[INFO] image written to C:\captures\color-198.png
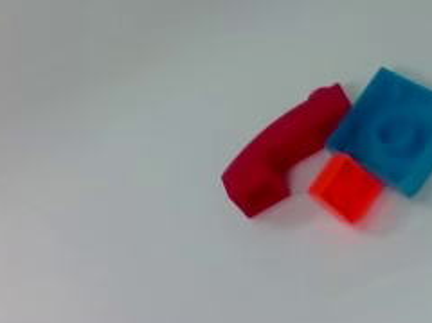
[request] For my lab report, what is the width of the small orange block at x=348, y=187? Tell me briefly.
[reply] Roughly 2 centimetres.
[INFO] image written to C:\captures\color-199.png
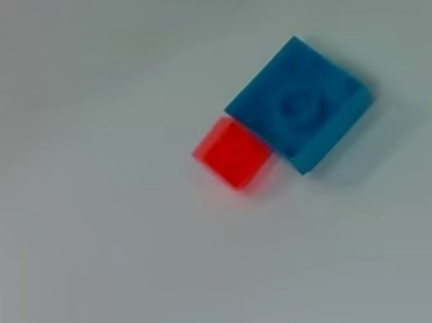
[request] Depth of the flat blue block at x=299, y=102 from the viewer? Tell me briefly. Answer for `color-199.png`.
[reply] Its depth is about 33 centimetres.
